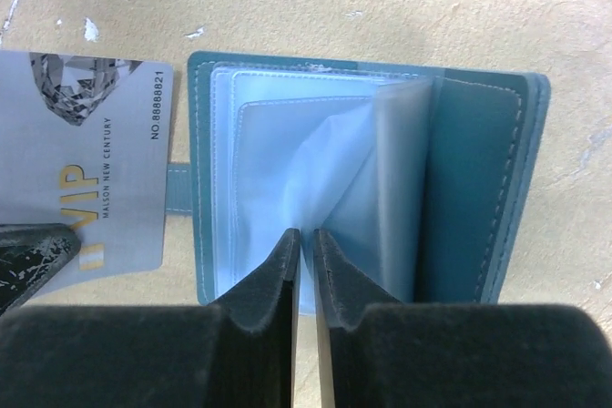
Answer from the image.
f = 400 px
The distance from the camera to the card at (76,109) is 12.2 centimeters.
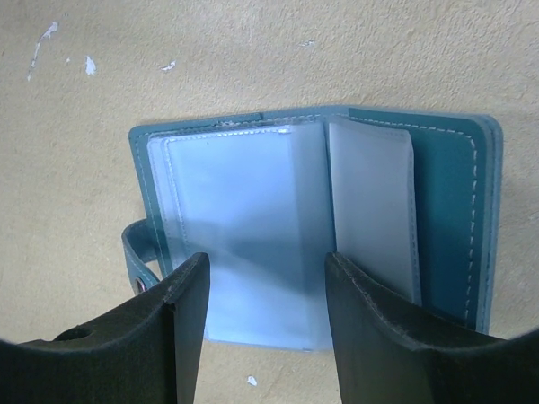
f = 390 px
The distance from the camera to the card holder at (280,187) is 14.7 centimeters.
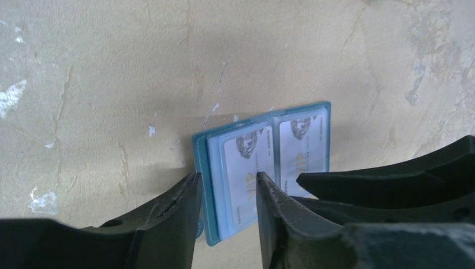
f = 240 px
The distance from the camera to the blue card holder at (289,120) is 22.6 centimeters.
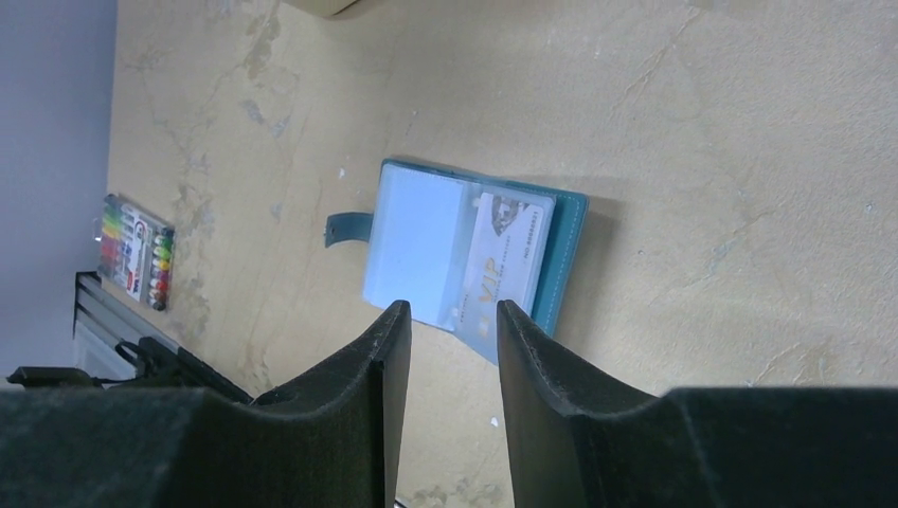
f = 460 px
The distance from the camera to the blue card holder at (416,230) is 29.7 centimeters.
